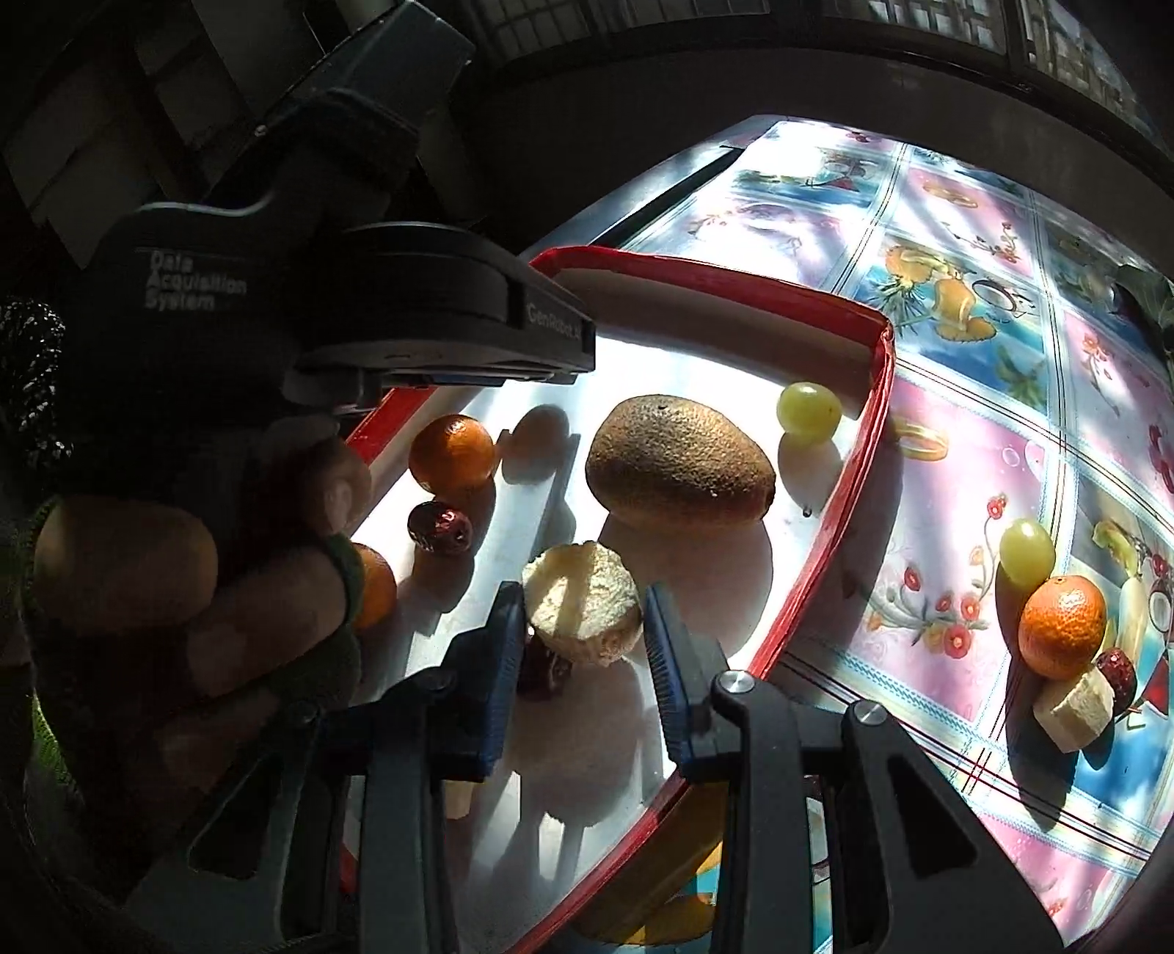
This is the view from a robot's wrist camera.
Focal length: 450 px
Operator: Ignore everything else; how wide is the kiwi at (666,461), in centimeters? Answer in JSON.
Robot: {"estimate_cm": 4.1}
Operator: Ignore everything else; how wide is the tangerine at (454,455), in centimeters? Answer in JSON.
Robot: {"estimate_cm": 3.6}
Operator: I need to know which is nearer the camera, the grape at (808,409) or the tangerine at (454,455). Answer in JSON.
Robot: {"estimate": "grape"}
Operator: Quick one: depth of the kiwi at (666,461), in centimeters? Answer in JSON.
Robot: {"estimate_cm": 13.3}
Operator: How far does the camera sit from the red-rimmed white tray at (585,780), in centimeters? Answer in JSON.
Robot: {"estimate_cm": 12.0}
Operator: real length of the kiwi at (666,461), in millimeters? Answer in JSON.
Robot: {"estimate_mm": 59}
